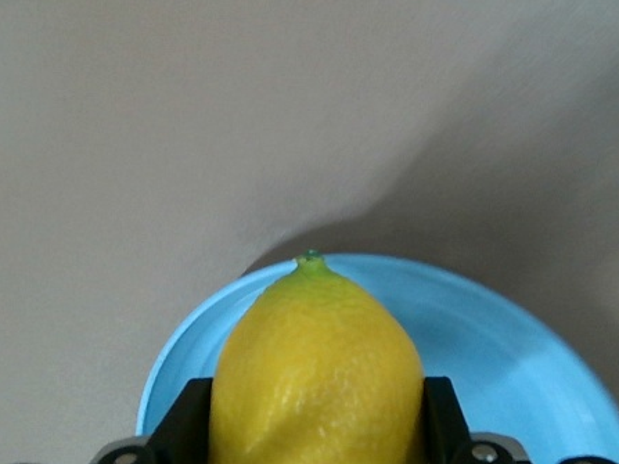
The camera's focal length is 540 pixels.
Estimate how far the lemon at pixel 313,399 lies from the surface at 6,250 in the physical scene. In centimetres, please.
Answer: 20.0 centimeters
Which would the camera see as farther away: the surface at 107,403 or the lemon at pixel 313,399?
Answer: the surface at 107,403
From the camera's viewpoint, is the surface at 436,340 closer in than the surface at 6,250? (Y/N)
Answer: Y
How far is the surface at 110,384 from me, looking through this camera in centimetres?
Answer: 26.5 centimeters
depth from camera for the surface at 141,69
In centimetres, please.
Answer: 22.3 centimeters
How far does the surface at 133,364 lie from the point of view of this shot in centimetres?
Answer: 25.8 centimeters
